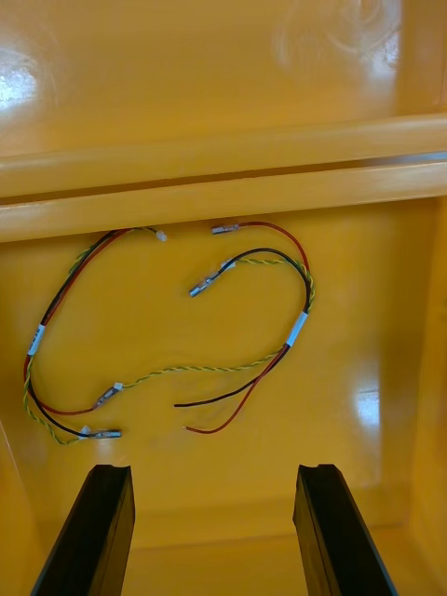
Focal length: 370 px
Prompt: Depth estimate for point column 349, row 372, please.
Response: around 254 millimetres

Prompt: From this vantage point, how far off is point column 390, row 393?
Response: around 262 millimetres

Prompt: Tell me if point column 374, row 67 is nearer to the camera than 97 millimetres.
Response: no

Prompt: How much is the distance from point column 349, row 372 to point column 97, row 362?
Response: around 172 millimetres

Prompt: Tell me how far into the scene point column 97, row 362 sits, measured from the camera.
Response: around 243 millimetres

Prompt: Point column 184, row 271: more than 500 millimetres from the lens or not?
Response: no

